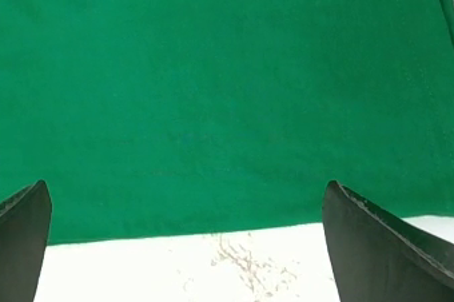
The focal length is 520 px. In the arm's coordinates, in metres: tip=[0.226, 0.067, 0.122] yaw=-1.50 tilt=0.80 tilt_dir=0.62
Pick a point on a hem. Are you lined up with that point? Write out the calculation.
Hem: pixel (261, 223)
Going straight down, the gripper lands at: (297, 126)
Gap right in the image ~ -0.018 m
Gap up in the image ~ -0.052 m
Image right, in the arm's axes = (cos(yaw), sin(yaw)) = (cos(-1.50), sin(-1.50)) = (0.071, -0.997)
Image up, in the arm's axes = (-sin(yaw), cos(yaw)) = (0.997, 0.071)
Move = gap right * image right + gap up * image up = -0.018 * (0.071, -0.997) + (-0.052) * (0.997, 0.071) = (-0.053, 0.014) m
New position = tip + move = (0.226, 0.067) + (-0.053, 0.014) = (0.173, 0.081) m
Distance to move = sqrt((-0.053)**2 + 0.014**2) = 0.055 m
Lined up (within 0.02 m)? 0.055 >= 0.02, so no
